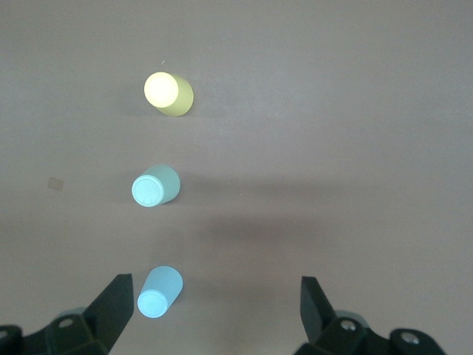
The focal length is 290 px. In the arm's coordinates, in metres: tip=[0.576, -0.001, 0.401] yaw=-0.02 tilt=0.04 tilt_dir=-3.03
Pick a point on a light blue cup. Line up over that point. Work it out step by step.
Light blue cup: pixel (161, 288)
Going straight down, the gripper lands at: (239, 184)
Offset right in the image ≈ -0.143 m
Offset up in the image ≈ -0.185 m
Image right, in the arm's axes = (cos(yaw), sin(yaw)) = (cos(-0.02), sin(-0.02)) = (1.000, -0.020)
Image up, in the arm's axes = (-sin(yaw), cos(yaw)) = (0.020, 1.000)
Move = offset right × image right + offset up × image up = -0.143 × (1.000, -0.020) + (-0.185) × (0.020, 1.000) = (-0.147, -0.182) m
New position = tip + move = (0.576, -0.001) + (-0.147, -0.182) = (0.429, -0.183) m
Length of the move = √((-0.147)² + (-0.182)²) = 0.234 m
Lined up before moving (within 0.02 m)? 0.234 ≥ 0.02, so no
